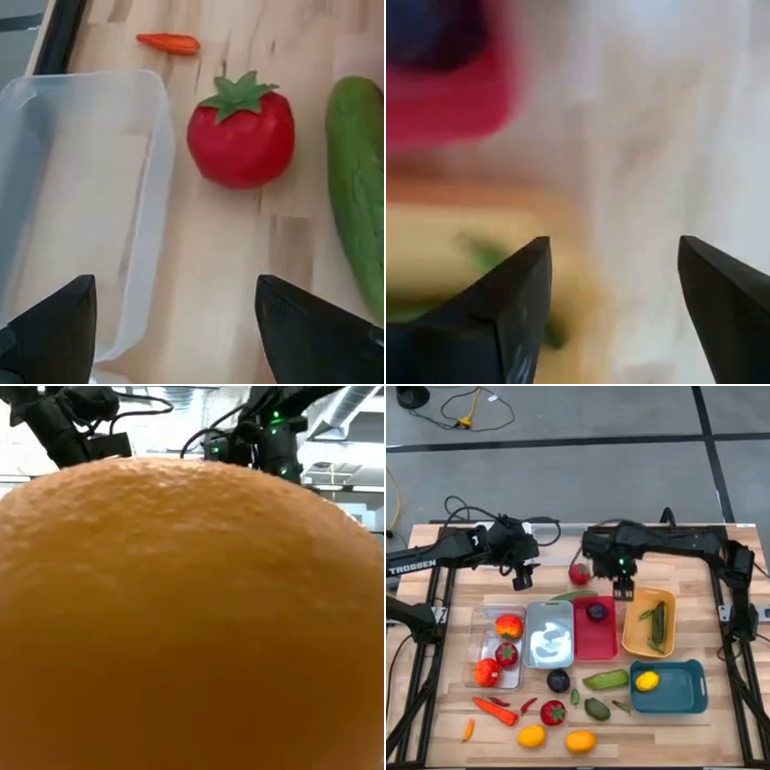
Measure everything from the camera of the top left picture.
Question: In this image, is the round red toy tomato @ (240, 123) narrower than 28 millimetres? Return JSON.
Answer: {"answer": false}

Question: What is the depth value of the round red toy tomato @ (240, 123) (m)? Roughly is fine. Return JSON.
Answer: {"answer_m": 0.23}

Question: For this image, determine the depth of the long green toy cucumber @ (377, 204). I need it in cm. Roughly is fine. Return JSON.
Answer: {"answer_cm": 22}

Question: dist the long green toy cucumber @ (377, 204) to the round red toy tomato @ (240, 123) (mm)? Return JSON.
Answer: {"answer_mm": 87}

